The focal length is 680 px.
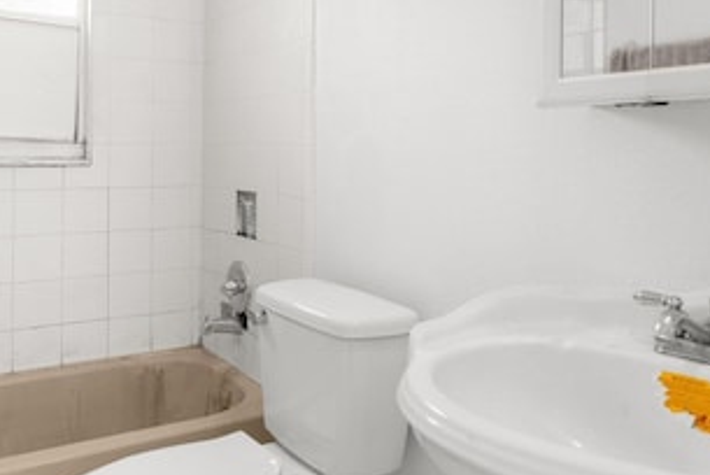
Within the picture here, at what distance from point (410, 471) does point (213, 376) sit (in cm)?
96

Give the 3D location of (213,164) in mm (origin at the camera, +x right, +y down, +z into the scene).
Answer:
(-544, -287, 2559)

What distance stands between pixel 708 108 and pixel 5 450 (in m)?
2.24

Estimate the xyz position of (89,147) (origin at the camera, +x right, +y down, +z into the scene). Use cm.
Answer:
(-96, -33, 241)

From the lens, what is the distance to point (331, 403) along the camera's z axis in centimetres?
154

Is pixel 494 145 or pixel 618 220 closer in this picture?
pixel 618 220

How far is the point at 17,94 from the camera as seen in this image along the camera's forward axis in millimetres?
2287

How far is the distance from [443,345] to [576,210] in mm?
391

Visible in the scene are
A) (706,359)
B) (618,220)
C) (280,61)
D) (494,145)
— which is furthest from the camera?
(280,61)

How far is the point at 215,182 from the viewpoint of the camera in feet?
8.35

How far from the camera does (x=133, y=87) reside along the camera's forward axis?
8.13 ft

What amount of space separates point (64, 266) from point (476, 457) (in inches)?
80.0

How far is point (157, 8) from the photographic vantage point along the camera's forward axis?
2.49m

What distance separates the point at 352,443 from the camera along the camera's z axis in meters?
1.55

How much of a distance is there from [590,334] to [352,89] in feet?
3.18

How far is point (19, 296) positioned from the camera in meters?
2.32

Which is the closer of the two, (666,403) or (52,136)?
(666,403)

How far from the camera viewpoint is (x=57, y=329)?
2.40 metres

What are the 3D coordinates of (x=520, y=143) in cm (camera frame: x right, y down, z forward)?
(33, -19, 134)

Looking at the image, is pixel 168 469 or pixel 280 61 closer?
pixel 168 469

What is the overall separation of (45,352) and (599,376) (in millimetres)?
1974

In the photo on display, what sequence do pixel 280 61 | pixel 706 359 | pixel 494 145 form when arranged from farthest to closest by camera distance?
pixel 280 61
pixel 494 145
pixel 706 359

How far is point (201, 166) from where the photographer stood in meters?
2.65
